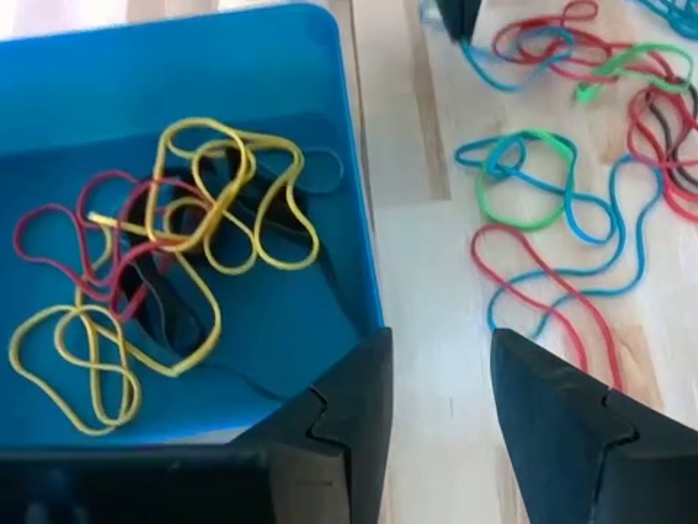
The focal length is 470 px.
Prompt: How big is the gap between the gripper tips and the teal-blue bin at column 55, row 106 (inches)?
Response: 10.0 in

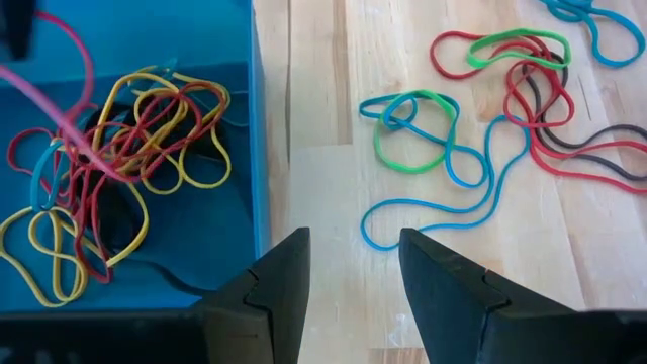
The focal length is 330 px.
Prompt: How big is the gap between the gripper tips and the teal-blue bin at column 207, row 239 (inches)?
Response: 5.1 in

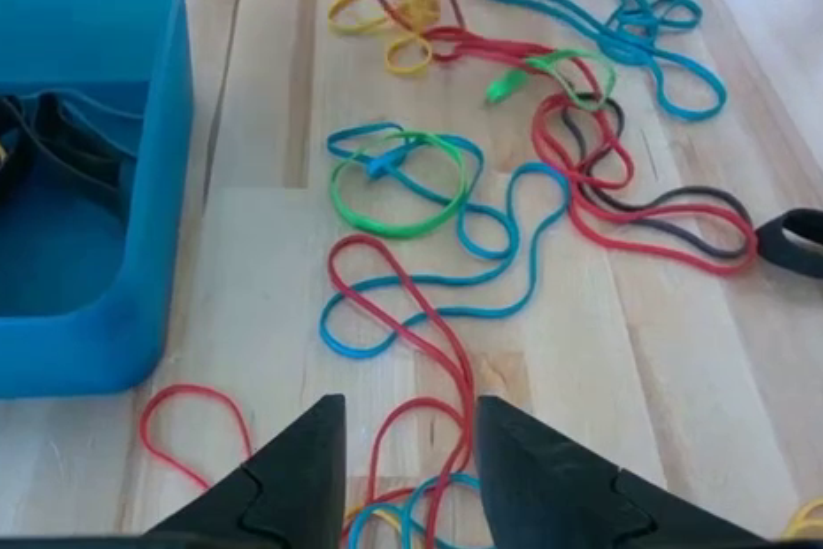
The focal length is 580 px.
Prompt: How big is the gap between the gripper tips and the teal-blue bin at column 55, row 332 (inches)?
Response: 3.9 in

